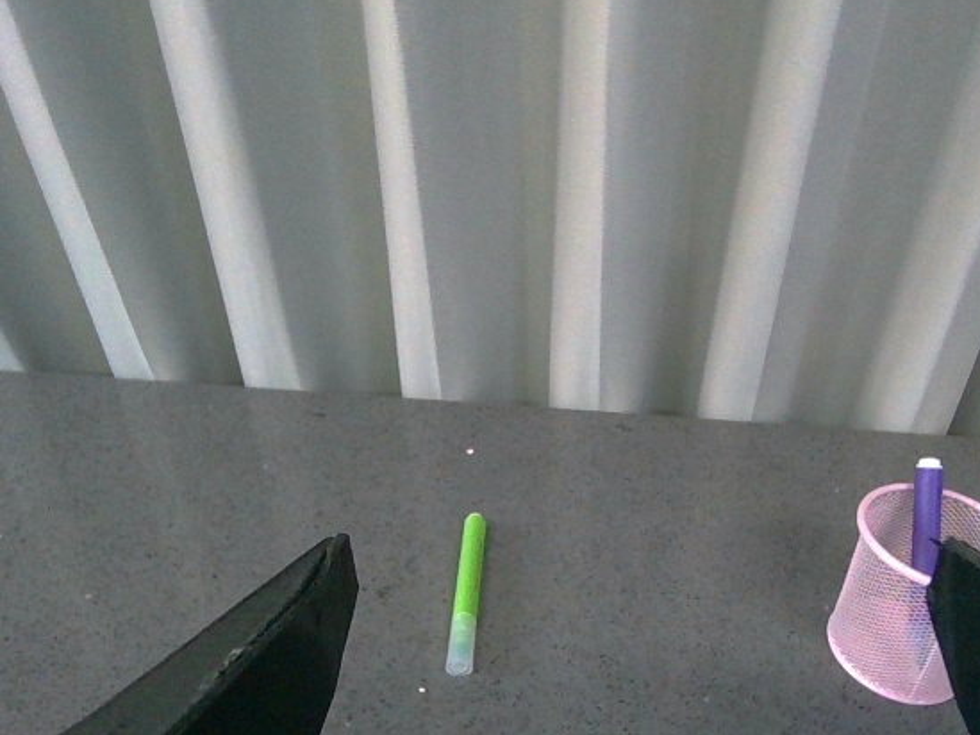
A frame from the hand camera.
Input: Depth reading at the purple pen @ (x=930, y=473)? I need it in centimeters.
Output: 40.9
Input: How much do I need to move up or down, in my own frame, to center the gripper on the green marker @ (x=461, y=639)? I need it in centimeters.
Output: down by 25.8
Input: How far forward until the jaws are level with the green marker @ (x=461, y=639)? I need it in centimeters.
Output: 22.5
Input: How far to the side of the end effector does the green marker @ (x=461, y=639) lie? I need it in centimeters.
Output: left by 7.4
Input: how much left or right till im lined up with the purple pen @ (x=930, y=473)
I need it in centimeters.
Output: right by 19.9
